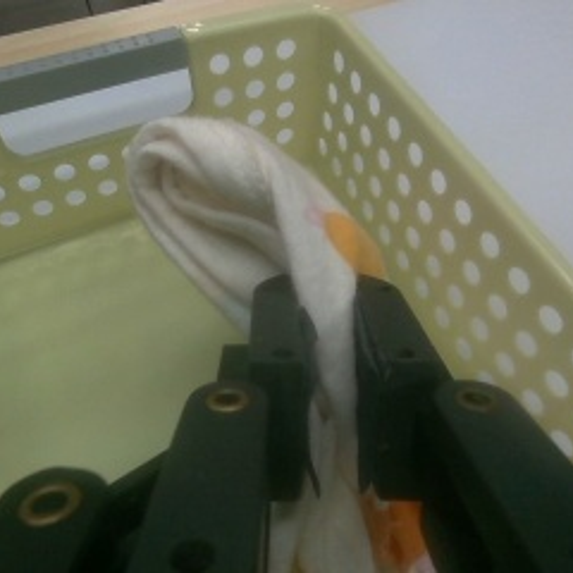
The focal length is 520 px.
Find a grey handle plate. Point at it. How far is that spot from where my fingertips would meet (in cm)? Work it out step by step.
Where the fingertips would meet: at (317, 320), depth ≈ 11.4 cm
Grey handle plate: at (87, 94), depth ≈ 20.5 cm
Forward = object depth - fingertip depth = 20.5 - 11.4 = 9.1 cm
Right of the fingertips ≈ -8.3 cm
Down from the fingertips ≈ -8.4 cm
Straight-line distance = √(forward² + right² + down²) = √(9.1² + (-8.3)² + (-8.4)²) = 14.9 cm
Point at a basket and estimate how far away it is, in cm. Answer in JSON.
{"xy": [504, 323], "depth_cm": 17.2}
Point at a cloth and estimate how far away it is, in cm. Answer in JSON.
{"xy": [237, 208], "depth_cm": 11.8}
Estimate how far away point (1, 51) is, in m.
0.359
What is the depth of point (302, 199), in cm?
11.1
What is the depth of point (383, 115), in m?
0.201
